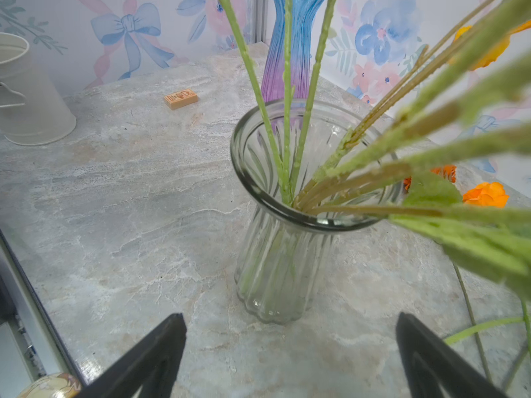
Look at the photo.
Query: The green stem at (525,314) on the left side of the tool?
Result: no
Query: How far ahead, along the approach direction, is the green stem at (525,314) from the gripper fingers? No need to be exact.
Result: approximately 163 mm
